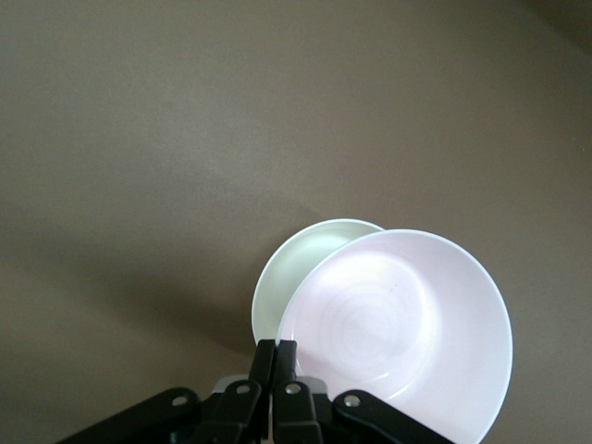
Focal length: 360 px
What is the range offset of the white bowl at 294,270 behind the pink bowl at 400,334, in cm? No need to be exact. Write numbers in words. six centimetres
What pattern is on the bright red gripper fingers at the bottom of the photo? The gripper fingers are black, not bright red, and show no pattern.
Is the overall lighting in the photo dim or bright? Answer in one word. Dim
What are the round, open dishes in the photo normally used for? Holding or serving food
